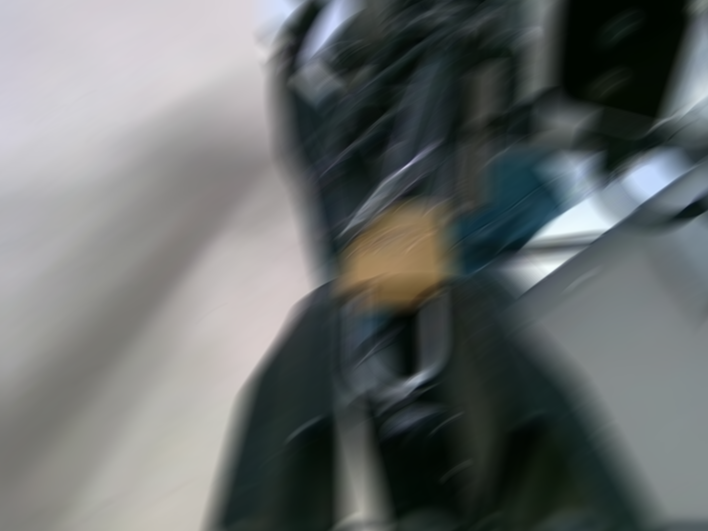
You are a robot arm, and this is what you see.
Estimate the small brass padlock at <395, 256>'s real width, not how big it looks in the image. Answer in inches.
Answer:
1 inch
